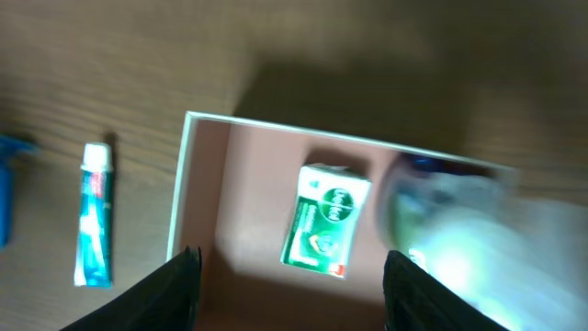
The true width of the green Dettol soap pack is 51 millimetres.
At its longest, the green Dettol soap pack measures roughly 87 millimetres.
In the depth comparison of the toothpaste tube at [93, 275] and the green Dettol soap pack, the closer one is the green Dettol soap pack.
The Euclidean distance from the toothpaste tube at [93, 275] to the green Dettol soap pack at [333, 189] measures 249 millimetres.
